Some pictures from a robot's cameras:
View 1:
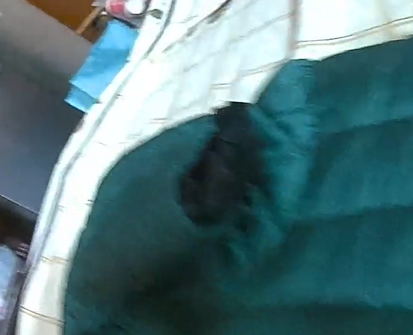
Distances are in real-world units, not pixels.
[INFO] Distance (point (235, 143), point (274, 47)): 210 millimeters
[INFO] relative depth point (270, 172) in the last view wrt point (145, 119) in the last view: -339 millimeters
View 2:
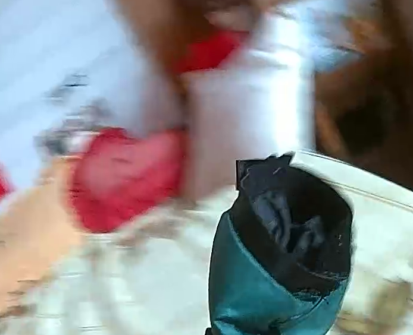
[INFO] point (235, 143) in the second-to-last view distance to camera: 222 millimeters
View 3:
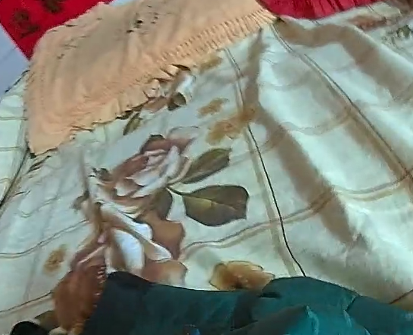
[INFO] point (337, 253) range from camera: 209 millimeters
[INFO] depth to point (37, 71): 904 millimeters
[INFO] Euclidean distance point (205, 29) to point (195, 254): 572 millimeters
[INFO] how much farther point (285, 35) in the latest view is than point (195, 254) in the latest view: 355 millimeters
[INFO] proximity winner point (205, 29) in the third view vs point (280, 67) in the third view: point (280, 67) in the third view
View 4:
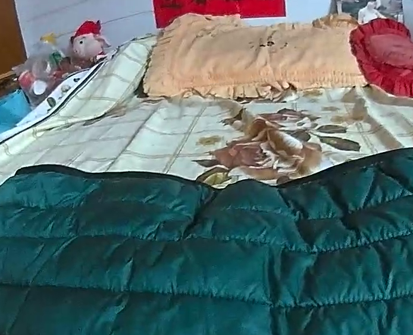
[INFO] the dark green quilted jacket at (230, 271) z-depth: 190 millimeters
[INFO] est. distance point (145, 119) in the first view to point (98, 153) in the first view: 97 millimeters
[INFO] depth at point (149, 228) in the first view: 220 millimeters
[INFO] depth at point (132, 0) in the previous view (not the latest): 943 millimeters
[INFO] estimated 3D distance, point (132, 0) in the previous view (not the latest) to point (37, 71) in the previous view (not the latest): 319 millimeters
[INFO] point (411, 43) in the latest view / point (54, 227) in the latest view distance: 1199 millimeters
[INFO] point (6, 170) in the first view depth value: 1374 millimeters
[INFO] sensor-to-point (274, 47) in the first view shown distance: 386 millimeters
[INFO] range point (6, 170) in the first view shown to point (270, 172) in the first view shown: 1450 millimeters
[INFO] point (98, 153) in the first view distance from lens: 577 millimeters
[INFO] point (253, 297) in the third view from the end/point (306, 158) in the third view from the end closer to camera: point (253, 297) in the third view from the end
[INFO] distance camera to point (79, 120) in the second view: 1168 millimeters
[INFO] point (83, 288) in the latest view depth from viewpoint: 196 millimeters
